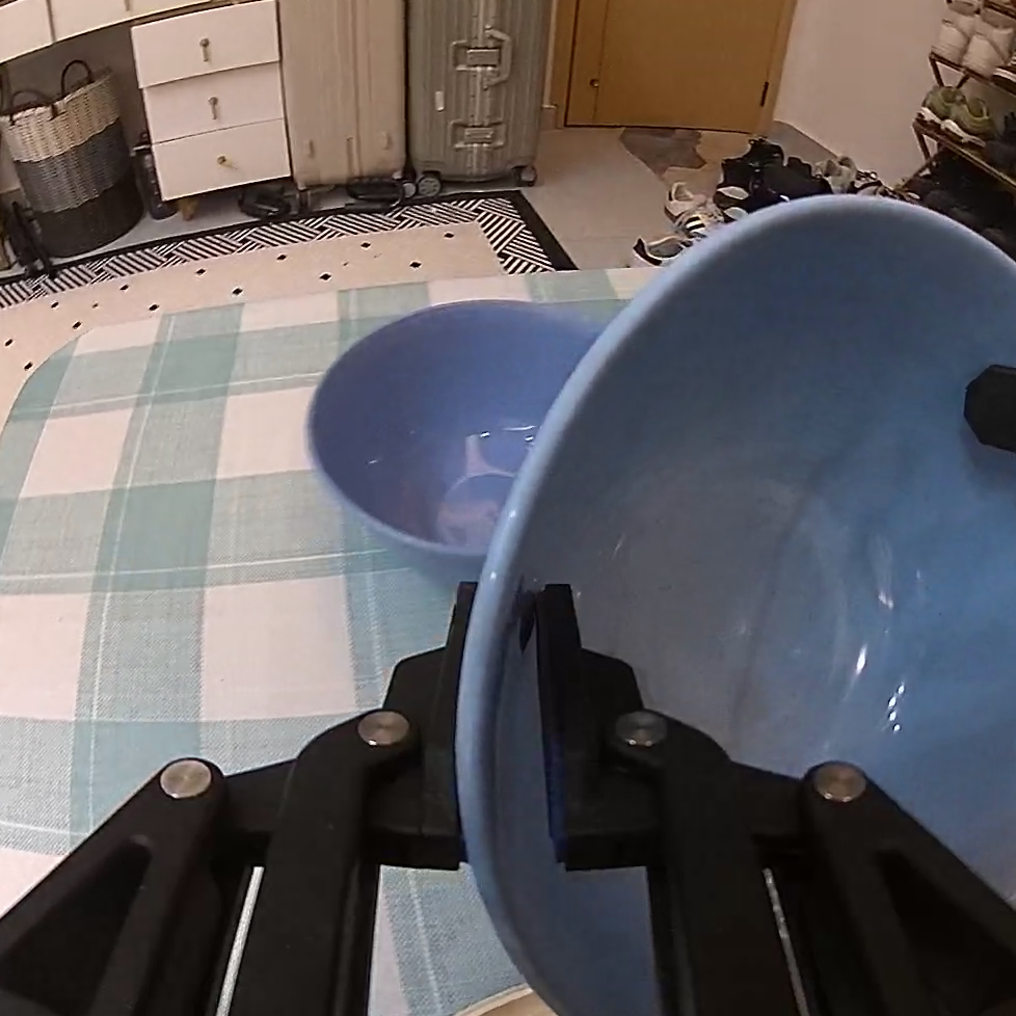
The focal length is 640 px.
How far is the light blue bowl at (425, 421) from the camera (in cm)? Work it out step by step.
Actual size ≈ 16.7 cm
Opposite edges: (372, 527), (488, 301)
Size in pixels = √((488 − 372)² + (527 − 301)²) = 254 px
Depth = focal length × actual size / size in pixels = 640 × 16.7 / 254 = 42.1 cm
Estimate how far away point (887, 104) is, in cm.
205.9
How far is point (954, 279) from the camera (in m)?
0.123
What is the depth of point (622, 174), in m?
2.245
